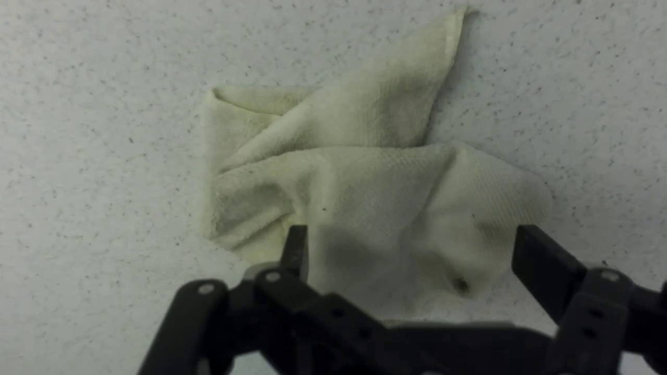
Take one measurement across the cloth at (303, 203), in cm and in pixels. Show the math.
Physical size ~ 14.9 cm
Edge pixels: (206, 236), (473, 148)
Size in pixels = sqrt((473 - 206)**2 + (236 - 148)**2) = 281 px
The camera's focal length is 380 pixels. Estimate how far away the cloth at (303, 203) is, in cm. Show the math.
Depth = focal length * physical size / size in pixels = 380 * 14.9 / 281 = 20.1 cm
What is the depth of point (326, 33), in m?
0.183
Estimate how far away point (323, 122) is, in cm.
18.2
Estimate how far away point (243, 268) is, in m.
0.246
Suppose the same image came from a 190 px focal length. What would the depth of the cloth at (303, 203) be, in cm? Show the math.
Depth = focal length * physical size / size in pixels = 190 * 14.9 / 281 = 10.1 cm
